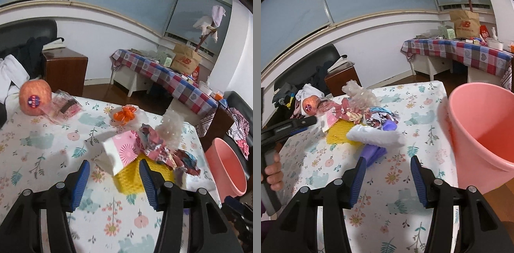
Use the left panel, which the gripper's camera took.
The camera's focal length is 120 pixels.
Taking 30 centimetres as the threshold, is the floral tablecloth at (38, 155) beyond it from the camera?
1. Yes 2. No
2
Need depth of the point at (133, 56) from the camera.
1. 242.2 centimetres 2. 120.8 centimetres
2
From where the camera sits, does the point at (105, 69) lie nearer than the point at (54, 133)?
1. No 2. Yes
1
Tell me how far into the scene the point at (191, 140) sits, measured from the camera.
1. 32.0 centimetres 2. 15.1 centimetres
1
